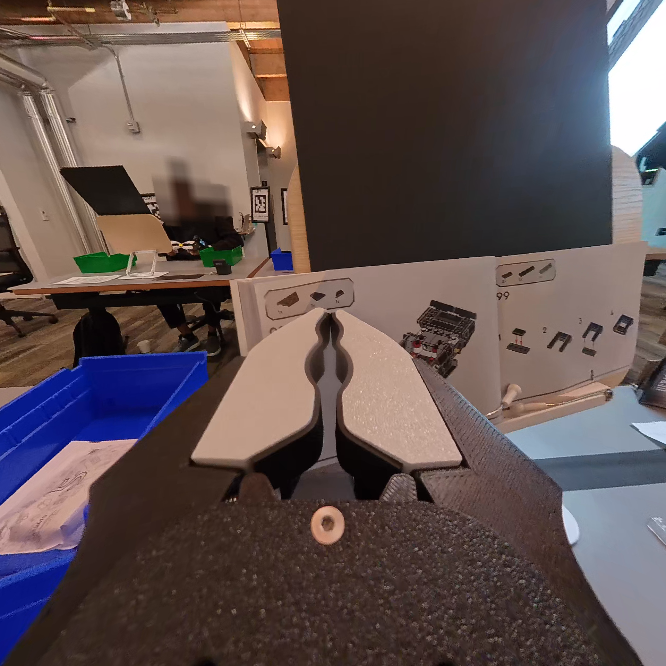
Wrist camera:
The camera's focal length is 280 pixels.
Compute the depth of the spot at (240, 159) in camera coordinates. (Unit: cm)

383.7 cm.

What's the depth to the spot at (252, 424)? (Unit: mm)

71 mm.

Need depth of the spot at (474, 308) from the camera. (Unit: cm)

19.9 cm.

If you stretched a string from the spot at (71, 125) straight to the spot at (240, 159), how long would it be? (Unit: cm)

214.1 cm.

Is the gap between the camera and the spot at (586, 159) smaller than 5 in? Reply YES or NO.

NO.

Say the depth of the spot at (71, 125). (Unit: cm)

360.6 cm.

